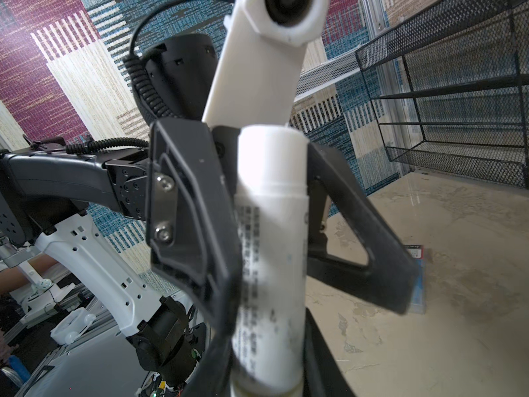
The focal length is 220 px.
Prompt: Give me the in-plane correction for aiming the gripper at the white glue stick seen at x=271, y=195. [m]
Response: right: 0.002; up: 0.059

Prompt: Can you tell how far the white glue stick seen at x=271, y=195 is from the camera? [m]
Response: 0.064

